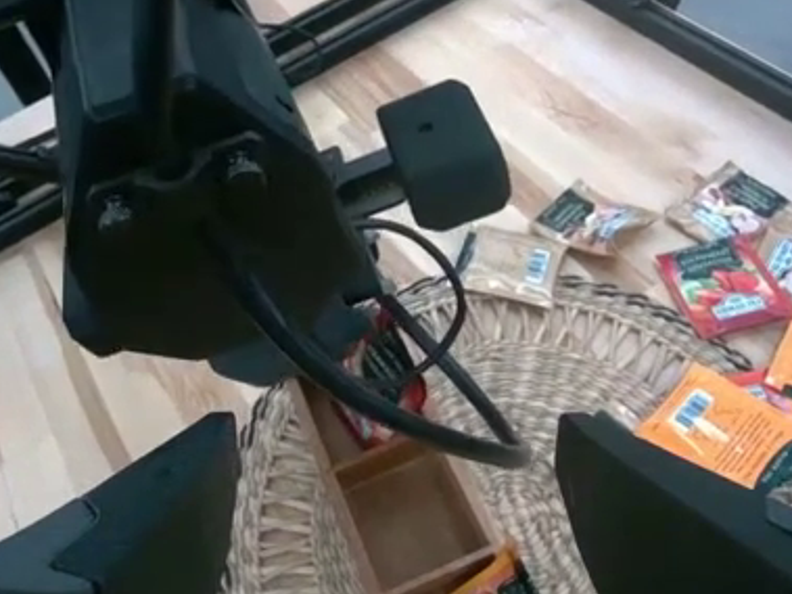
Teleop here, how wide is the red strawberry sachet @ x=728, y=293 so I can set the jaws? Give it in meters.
0.067
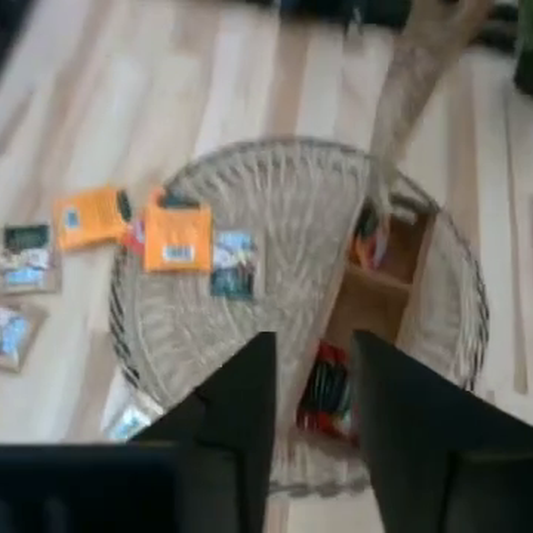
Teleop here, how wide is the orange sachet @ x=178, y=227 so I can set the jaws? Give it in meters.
0.066
